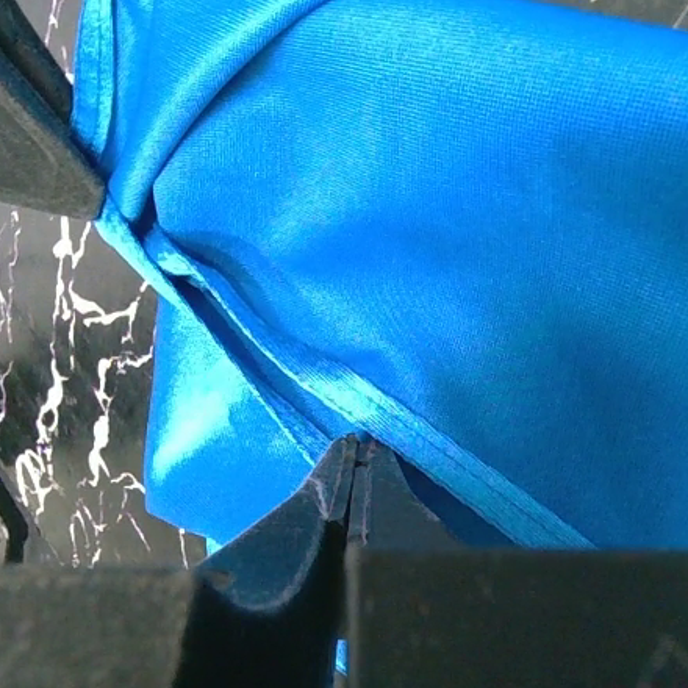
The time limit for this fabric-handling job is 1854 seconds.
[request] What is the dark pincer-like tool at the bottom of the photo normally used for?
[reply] Gripping and holding objects
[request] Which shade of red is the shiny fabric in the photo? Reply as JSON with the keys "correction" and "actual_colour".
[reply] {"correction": "The shiny fabric is not red.", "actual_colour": "blue"}
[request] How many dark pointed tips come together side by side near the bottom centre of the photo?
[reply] There are two dark pointed tips.
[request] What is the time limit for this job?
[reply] The time limit is 1854 seconds.
[request] Where does the spot seen at (666, 272) sit, left or right, with respect to the gripper?
[reply] right
